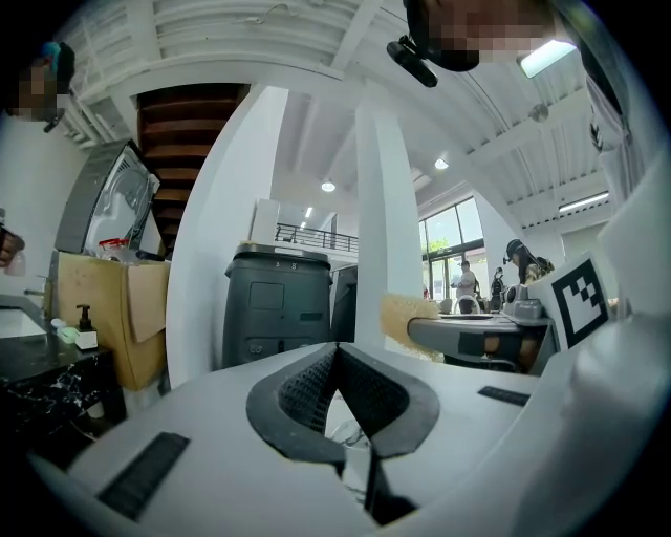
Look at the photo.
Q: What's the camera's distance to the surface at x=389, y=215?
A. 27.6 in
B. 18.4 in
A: A
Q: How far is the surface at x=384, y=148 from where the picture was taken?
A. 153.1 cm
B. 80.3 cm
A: B
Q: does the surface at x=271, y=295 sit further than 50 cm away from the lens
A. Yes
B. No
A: A
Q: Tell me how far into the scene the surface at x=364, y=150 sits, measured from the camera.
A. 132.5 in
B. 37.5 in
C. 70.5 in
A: B
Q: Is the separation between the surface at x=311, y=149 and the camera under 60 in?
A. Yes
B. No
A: B
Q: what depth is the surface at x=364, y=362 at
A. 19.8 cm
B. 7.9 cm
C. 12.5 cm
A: B
